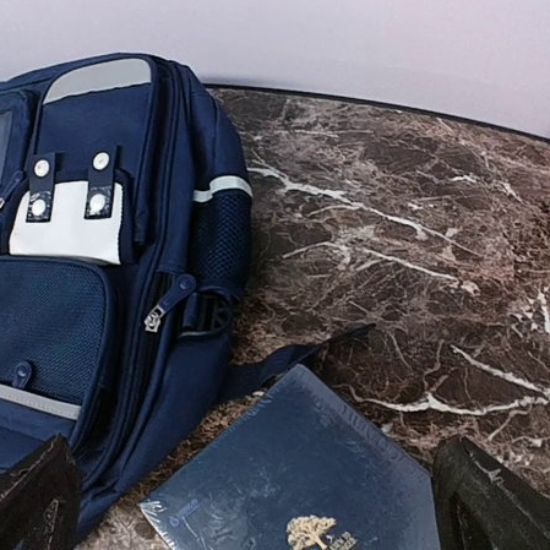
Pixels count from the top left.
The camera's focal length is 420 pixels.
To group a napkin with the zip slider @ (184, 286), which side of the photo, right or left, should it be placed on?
left
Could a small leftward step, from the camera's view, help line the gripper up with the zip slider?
yes
